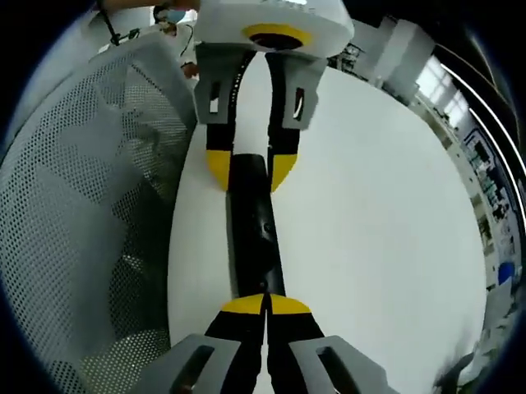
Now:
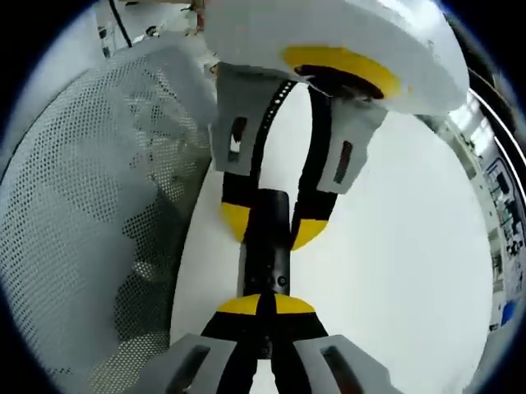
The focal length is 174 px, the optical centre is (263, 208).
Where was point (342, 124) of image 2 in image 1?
[293, 76]
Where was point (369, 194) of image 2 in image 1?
[335, 149]
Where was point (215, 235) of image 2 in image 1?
[201, 191]
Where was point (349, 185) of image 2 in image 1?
[308, 122]
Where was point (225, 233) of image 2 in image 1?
[210, 184]
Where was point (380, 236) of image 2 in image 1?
[352, 183]
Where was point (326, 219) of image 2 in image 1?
[295, 153]
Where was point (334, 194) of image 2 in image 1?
[297, 130]
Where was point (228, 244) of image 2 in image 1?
[213, 198]
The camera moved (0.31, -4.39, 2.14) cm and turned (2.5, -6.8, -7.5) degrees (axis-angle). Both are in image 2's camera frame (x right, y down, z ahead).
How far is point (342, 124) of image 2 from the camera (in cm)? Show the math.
In image 1: (293, 76)
Lens distortion: too large to triangulate
Depth ≈ 7.5 cm
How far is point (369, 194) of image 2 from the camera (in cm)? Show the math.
In image 1: (335, 149)
Lens distortion: too large to triangulate
Depth ≈ 20.9 cm
